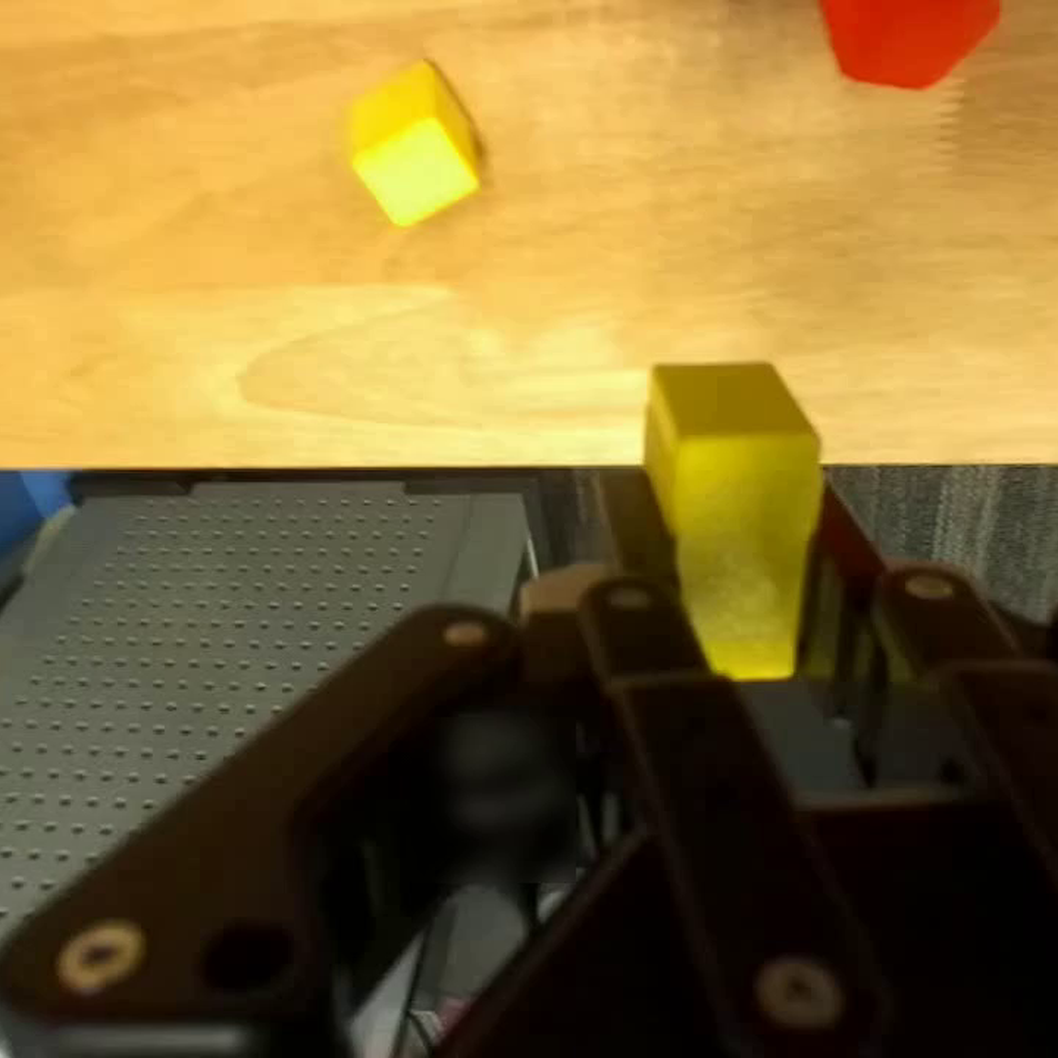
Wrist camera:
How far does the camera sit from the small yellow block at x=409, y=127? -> Its depth is about 0.281 m.
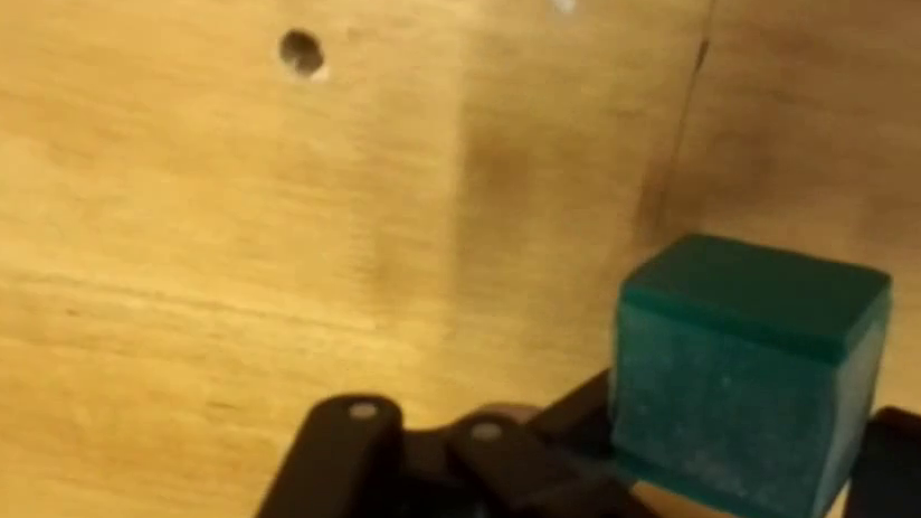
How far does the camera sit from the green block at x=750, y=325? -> Its depth is about 0.121 m.
